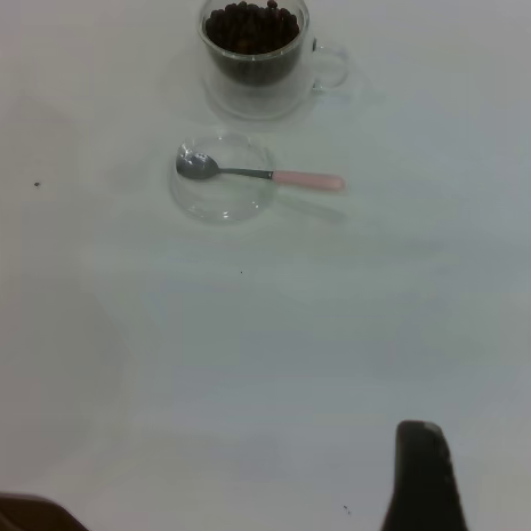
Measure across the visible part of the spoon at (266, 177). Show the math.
Physical size: about 12.4 cm
Edge pixels: (176, 159), (325, 190)
Size in the image = sqrt((325 - 176)^2 + (190 - 159)^2) = 152 px
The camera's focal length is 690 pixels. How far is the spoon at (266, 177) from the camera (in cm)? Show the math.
Distance = focal length * physical size / size in the image = 690 * 12.4 / 152 = 56.3 cm
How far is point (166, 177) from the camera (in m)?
0.563
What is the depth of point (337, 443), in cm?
46.0
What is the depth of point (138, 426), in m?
0.466
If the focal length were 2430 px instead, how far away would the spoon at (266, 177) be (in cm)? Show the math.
Distance = focal length * physical size / size in the image = 2430 * 12.4 / 152 = 198.2 cm
